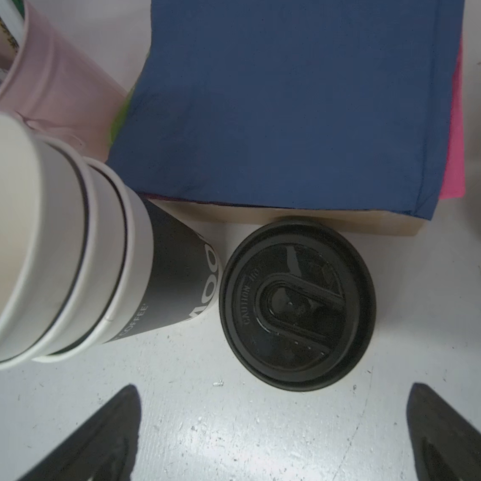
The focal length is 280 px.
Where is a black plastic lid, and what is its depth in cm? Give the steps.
Pixel: (298, 304)
Opposite edges: (220, 305), (375, 305)
Apparent size = 375 - 220 = 155 px
Actual size ≈ 8.4 cm
Distance from the camera = focal length × actual size / apparent size = 280 × 8.4 / 155 = 15.2 cm
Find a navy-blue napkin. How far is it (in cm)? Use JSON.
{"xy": [293, 86], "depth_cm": 16.6}
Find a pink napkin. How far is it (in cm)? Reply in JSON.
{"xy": [455, 151], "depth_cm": 13.2}
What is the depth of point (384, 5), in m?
0.153
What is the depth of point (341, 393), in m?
0.177
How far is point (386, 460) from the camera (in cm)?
16.3
